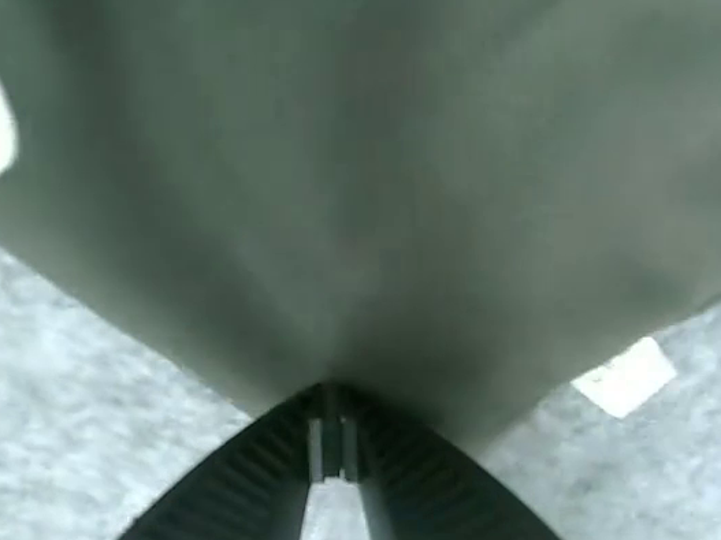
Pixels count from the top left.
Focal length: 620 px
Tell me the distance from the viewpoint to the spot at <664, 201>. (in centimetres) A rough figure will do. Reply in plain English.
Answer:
The spot at <664, 201> sits about 11 centimetres away.
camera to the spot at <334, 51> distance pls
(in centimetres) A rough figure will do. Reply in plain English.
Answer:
I'd say 10 centimetres.
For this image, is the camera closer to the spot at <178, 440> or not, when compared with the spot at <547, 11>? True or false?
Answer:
false
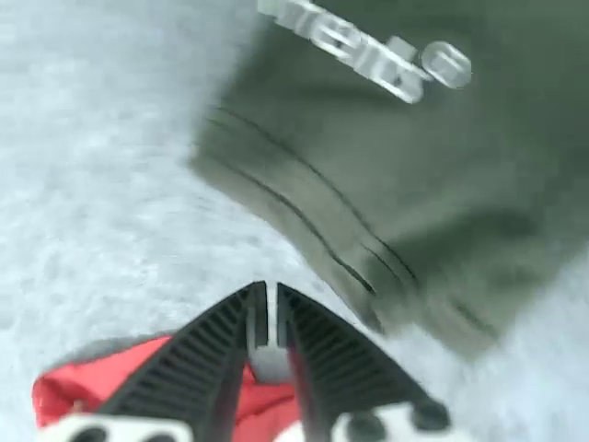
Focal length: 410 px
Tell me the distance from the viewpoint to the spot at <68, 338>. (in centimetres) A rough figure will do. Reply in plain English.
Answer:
The spot at <68, 338> sits about 25 centimetres away.
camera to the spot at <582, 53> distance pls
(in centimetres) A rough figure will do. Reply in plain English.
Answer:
I'd say 15 centimetres.
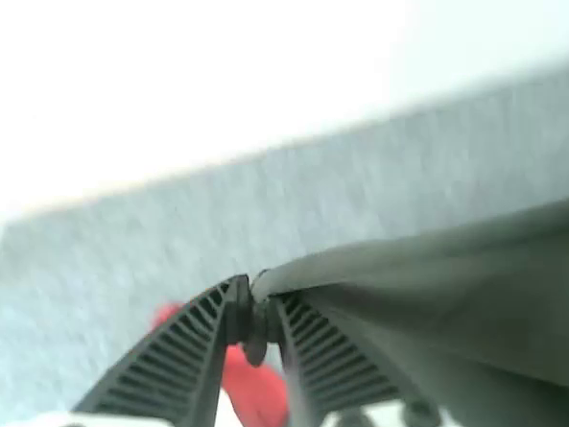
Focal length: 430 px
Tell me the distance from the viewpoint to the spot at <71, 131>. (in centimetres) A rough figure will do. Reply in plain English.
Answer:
The spot at <71, 131> sits about 43 centimetres away.
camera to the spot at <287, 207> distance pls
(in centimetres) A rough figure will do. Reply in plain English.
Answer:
I'd say 40 centimetres.
